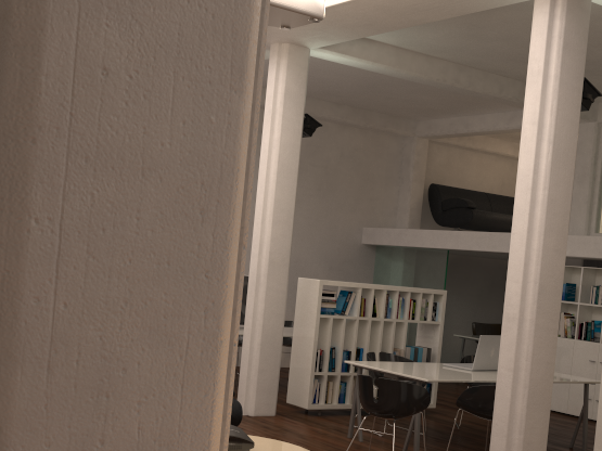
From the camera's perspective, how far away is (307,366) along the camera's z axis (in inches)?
521

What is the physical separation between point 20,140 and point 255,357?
1156 cm

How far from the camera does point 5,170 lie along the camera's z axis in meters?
1.40

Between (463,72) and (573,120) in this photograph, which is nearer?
(573,120)

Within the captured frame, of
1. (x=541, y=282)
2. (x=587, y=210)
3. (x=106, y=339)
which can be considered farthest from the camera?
(x=587, y=210)

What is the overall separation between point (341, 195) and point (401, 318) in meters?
6.09

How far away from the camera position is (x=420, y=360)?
1424 cm

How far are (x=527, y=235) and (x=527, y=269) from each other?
31cm

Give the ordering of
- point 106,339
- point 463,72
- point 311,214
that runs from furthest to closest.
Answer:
point 311,214 > point 463,72 > point 106,339

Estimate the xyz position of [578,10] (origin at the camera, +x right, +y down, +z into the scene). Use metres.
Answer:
(2.60, -2.01, 9.07)

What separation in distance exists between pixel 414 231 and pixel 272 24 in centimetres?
1130

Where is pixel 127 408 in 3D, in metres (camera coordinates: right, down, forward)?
(-0.27, 0.28, 1.48)

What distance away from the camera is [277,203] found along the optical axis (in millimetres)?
12899

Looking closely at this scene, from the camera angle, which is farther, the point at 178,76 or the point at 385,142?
the point at 385,142

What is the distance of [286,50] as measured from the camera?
510 inches

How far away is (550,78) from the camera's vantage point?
9.00 meters

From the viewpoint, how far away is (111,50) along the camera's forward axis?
4.79 feet

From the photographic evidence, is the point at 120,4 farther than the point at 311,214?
No

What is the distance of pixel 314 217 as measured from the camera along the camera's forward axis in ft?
63.8

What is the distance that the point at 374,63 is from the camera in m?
13.8

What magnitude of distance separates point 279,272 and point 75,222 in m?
11.5

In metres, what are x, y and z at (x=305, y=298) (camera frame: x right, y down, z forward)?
(0.06, 1.03, 13.43)

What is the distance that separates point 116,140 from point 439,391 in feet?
54.1
